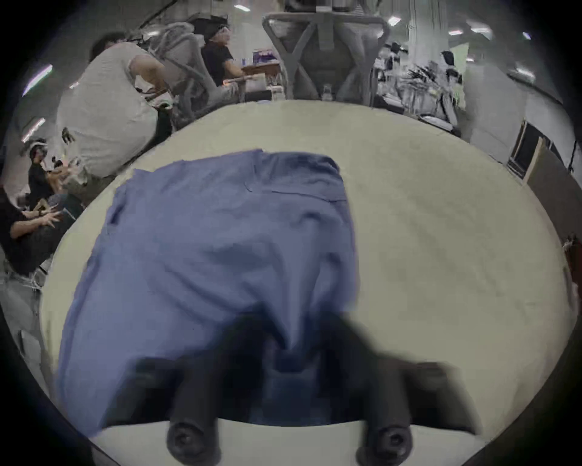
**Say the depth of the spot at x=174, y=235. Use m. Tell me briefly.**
0.149 metres, roughly.

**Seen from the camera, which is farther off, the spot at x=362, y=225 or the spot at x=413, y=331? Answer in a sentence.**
The spot at x=362, y=225 is more distant.

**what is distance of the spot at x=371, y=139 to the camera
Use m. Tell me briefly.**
Roughly 0.330 metres.

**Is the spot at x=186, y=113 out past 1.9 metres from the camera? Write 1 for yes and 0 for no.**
0

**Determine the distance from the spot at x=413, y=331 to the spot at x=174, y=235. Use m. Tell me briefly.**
About 0.235 metres.

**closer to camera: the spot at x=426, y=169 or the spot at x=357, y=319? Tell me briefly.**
Going with the spot at x=357, y=319.

